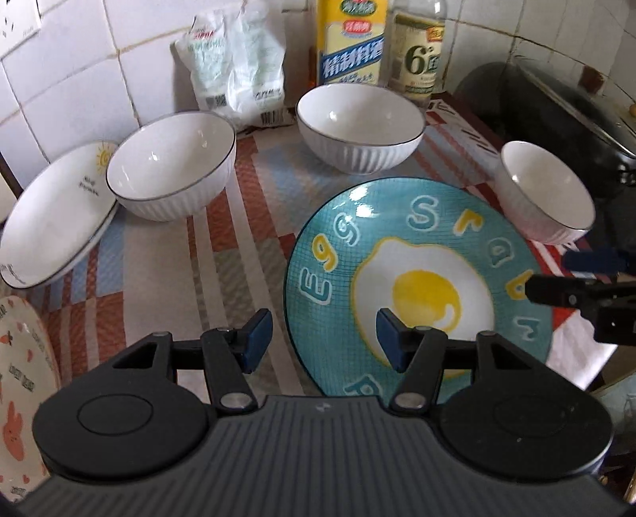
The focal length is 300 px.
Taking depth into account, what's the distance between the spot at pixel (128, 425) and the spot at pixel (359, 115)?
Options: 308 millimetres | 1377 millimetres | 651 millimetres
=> 308 millimetres
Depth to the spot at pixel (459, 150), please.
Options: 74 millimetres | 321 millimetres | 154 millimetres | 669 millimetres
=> 321 millimetres
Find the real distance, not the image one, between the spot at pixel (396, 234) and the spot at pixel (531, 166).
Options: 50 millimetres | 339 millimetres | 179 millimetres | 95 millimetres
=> 179 millimetres
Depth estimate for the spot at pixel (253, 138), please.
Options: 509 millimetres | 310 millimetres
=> 310 millimetres
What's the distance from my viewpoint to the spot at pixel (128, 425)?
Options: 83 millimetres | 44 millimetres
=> 44 millimetres
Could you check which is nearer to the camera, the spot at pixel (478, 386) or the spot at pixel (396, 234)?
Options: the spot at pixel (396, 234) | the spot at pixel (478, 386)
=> the spot at pixel (478, 386)
